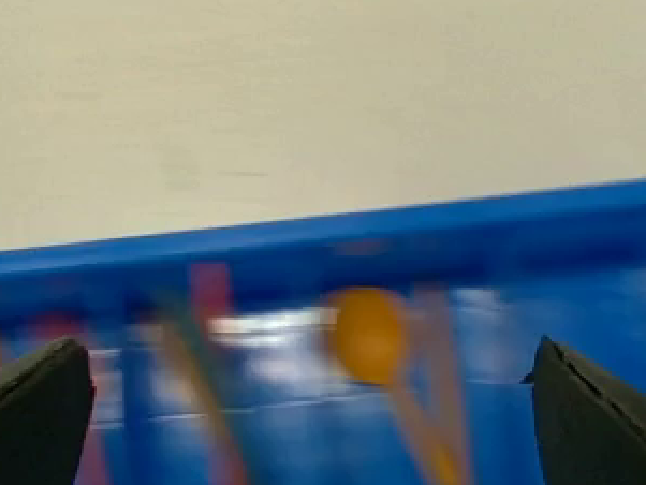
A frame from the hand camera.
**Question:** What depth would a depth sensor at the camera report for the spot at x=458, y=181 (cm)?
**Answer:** Close to 42.1 centimeters.

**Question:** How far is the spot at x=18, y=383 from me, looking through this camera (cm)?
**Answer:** 12.0 centimeters or so.

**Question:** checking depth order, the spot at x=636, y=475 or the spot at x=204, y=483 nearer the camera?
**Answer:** It's the spot at x=636, y=475.

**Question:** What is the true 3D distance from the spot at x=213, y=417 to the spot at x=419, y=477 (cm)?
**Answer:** My estimate is 9.9 centimeters.

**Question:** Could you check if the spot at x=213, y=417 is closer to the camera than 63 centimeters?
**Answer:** yes

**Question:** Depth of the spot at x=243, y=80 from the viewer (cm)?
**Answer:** The depth is 43.7 centimeters.

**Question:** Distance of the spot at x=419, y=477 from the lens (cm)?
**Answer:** The depth is 38.2 centimeters.

